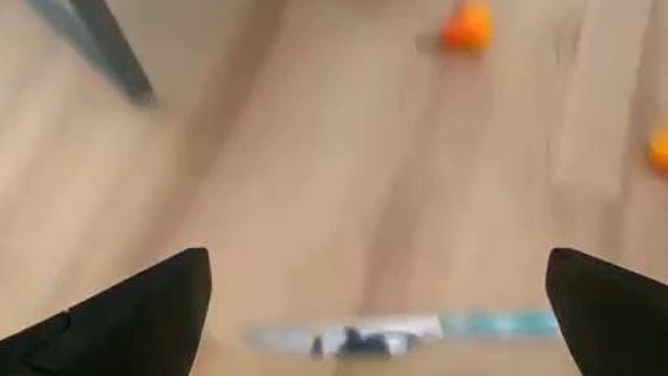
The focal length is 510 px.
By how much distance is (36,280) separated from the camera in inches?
11.62

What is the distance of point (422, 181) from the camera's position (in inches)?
12.55

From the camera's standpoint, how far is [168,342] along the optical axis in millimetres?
86

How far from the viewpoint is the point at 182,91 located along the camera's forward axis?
1.122ft

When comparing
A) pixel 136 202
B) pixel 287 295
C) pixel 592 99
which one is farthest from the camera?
pixel 592 99

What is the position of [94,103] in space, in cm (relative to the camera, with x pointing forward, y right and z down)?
(33.8, -16.1, -5.6)

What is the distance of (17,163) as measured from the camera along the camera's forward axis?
322 mm

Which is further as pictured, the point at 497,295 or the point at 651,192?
the point at 651,192

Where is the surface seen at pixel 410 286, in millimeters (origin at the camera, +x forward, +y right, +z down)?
(294, 45, 57)

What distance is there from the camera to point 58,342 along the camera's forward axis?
0.213 feet

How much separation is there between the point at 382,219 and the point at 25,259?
0.705ft

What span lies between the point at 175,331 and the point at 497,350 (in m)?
0.236

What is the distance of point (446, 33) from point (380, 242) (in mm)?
154

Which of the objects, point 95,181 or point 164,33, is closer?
point 95,181

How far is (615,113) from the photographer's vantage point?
337 millimetres

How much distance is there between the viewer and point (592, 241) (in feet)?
1.000

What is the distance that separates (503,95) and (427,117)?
5.6 cm

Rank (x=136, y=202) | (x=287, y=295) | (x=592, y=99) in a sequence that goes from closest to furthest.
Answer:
(x=287, y=295) → (x=136, y=202) → (x=592, y=99)

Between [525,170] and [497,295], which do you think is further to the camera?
[525,170]

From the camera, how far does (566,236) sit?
306 mm

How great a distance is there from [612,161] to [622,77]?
6.7 centimetres

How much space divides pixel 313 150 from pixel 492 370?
16.8 cm

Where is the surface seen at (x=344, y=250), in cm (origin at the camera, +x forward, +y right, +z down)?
(30.2, 0.7, 3.7)
